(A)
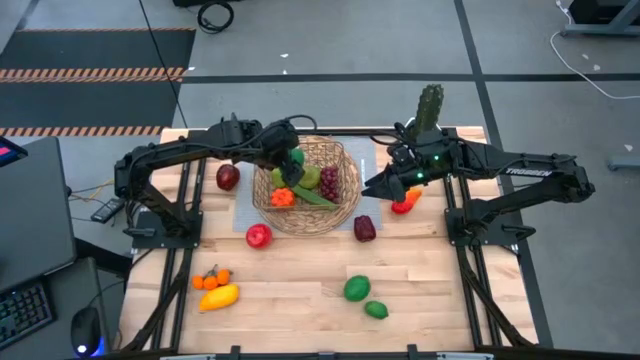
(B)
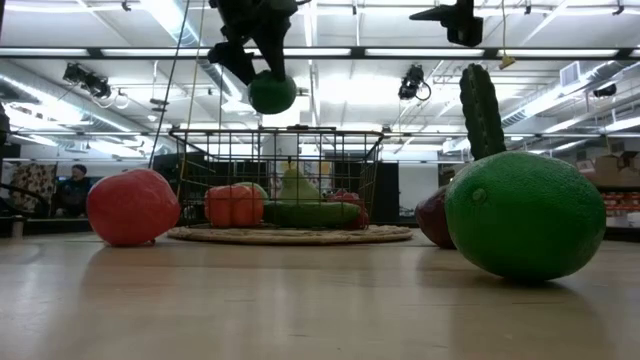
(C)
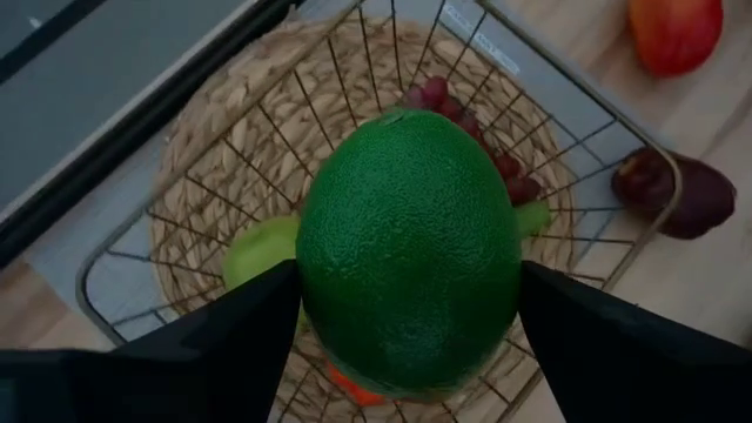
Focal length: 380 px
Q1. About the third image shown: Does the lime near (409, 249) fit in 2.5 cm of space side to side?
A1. No

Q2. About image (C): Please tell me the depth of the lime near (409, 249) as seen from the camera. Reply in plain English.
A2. About 8.7 cm.

